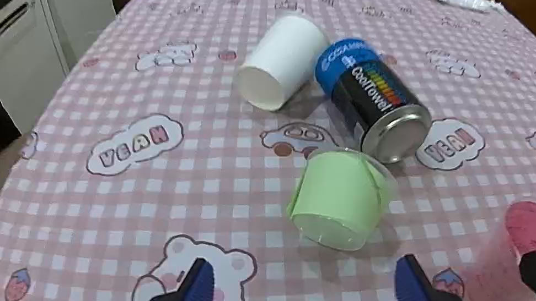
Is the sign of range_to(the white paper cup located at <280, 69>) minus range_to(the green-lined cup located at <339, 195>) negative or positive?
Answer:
Positive
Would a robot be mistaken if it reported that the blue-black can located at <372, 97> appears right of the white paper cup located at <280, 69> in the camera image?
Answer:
No
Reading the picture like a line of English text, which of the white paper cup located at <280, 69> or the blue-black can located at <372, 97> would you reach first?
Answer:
The white paper cup
